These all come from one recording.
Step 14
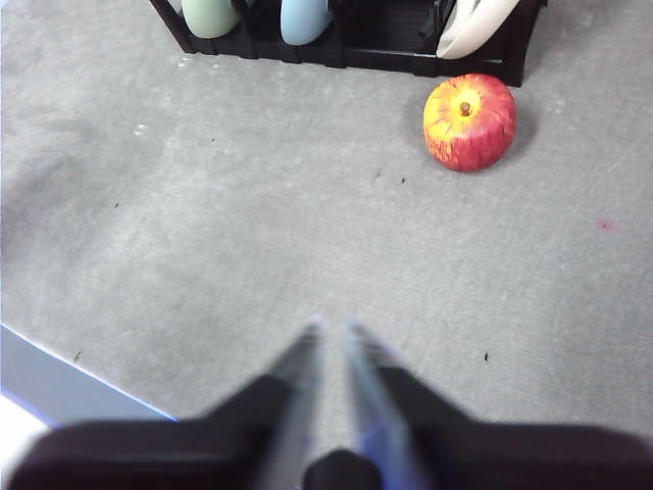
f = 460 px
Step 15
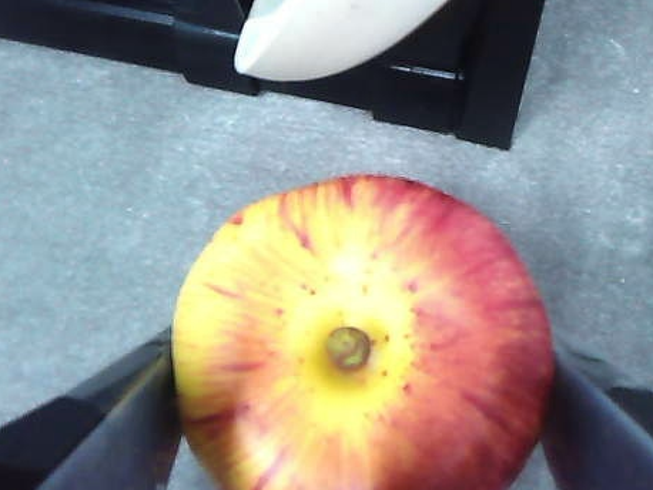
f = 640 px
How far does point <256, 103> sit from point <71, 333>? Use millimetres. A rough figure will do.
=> 85mm or so.
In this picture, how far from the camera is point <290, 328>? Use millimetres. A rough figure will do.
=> Depth: 104mm.
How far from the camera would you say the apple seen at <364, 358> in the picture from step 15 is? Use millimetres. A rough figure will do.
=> Approximately 101mm.
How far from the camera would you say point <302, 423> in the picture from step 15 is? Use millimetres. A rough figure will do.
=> The camera is 100mm from point <302, 423> in the picture from step 15.
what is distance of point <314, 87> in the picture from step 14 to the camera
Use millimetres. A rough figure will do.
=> 487mm from the camera.
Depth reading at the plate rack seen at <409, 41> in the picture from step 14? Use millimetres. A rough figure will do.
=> Close to 471mm.
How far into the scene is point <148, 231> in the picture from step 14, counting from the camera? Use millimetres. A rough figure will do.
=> Its depth is about 456mm.
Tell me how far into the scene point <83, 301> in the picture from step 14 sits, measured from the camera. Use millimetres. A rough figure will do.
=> Point <83, 301> in the picture from step 14 sits about 437mm away.
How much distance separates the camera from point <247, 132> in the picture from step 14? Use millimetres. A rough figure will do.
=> Looks like 482mm.
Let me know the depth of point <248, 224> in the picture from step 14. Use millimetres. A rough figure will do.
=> That's 428mm.
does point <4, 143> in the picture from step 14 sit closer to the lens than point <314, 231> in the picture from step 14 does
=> Nope.
